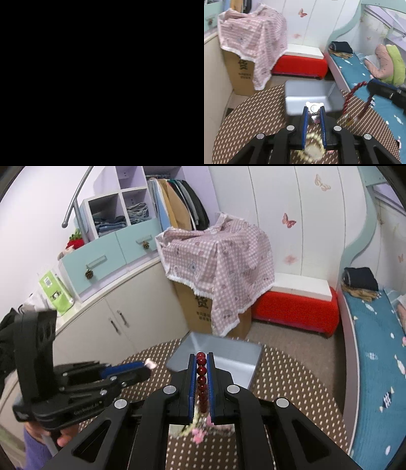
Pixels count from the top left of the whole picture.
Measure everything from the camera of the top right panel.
Query: How far are the charm at (314, 110) and point (342, 121) from each other?
Result: 18.7 cm.
Query: For this image, determine the depth of the charm at (314, 110).
Result: 11.8 cm.
Query: Which object, point (342, 121) or point (356, 58), has more distance to the camera?
Result: Point (356, 58).
Query: How far away does point (347, 55) sit from the point where this was shot?
Result: 132.8 cm.
Query: whether point (274, 78) is farther from the viewer than point (254, 91)
Reply YES or NO.
Result: YES.
Query: nearer the camera? point (394, 107) or point (297, 19)
Result: Point (394, 107).
